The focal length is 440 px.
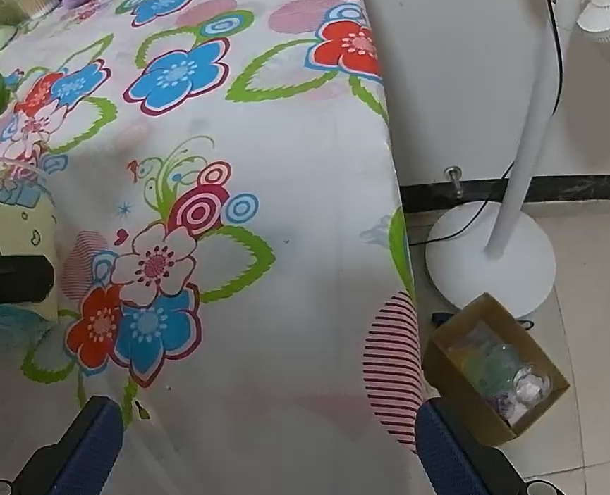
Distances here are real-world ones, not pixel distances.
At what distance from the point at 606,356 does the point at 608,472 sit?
24.8cm

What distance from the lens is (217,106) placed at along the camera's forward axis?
23.8cm

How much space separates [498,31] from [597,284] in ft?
1.999

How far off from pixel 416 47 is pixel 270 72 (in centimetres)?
52.2

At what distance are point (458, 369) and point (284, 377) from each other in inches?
26.10

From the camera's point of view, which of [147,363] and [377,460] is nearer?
[377,460]

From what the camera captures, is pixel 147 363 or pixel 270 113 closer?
pixel 147 363

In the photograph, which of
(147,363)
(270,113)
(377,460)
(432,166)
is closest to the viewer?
(377,460)

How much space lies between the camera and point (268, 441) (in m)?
0.131

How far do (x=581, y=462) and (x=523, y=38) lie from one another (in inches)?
31.15

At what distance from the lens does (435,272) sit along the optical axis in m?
0.937

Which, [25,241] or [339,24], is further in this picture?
[339,24]

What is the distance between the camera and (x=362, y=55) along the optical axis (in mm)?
241

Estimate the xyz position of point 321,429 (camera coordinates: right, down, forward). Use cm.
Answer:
(0.6, 5.8, 13.0)

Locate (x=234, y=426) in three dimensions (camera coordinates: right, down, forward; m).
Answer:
(-0.023, 0.060, 0.136)

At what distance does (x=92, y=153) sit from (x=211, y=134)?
0.276 feet

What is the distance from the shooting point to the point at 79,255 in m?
0.196

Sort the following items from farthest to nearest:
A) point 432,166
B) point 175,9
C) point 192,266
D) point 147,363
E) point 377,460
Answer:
point 432,166, point 175,9, point 192,266, point 147,363, point 377,460

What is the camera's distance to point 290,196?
0.187 metres

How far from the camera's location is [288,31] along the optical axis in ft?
0.900

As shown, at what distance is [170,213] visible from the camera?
0.647 feet

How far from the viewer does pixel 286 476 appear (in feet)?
0.405

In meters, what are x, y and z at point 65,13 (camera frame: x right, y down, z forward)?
(-0.326, -0.342, 0.481)
